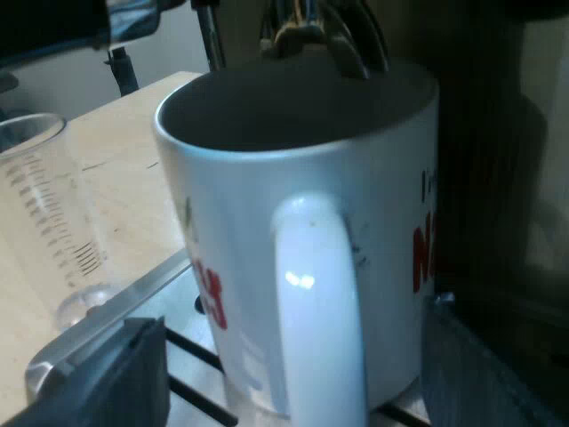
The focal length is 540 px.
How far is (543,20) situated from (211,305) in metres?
0.122

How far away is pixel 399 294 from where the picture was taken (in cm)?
15.4

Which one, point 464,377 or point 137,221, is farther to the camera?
point 137,221

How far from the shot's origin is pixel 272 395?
16.9cm

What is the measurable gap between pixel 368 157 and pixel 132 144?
0.418 metres

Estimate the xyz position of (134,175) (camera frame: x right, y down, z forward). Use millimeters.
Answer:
(-130, -39, 450)

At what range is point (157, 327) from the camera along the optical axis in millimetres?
109

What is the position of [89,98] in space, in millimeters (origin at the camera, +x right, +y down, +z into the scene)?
(-403, -248, 1085)

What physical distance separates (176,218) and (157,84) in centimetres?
31.1

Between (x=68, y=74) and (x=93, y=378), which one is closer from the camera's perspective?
(x=93, y=378)

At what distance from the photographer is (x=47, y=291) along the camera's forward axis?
0.297 metres

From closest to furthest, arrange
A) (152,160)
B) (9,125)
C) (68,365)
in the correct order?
1. (68,365)
2. (9,125)
3. (152,160)

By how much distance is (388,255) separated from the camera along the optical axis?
0.143m

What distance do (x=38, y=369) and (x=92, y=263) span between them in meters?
0.100

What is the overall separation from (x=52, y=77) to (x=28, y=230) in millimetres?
857

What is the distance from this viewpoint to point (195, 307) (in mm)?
223

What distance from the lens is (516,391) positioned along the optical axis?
0.258 feet

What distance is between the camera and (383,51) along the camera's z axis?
0.486 feet

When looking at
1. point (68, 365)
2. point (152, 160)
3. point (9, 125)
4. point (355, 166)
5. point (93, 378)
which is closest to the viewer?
point (93, 378)

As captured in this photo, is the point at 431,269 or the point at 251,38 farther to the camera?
the point at 251,38

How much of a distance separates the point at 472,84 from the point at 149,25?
0.099m

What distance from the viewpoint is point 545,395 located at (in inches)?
3.01

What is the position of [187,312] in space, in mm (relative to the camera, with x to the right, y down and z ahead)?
(-43, 36, 221)
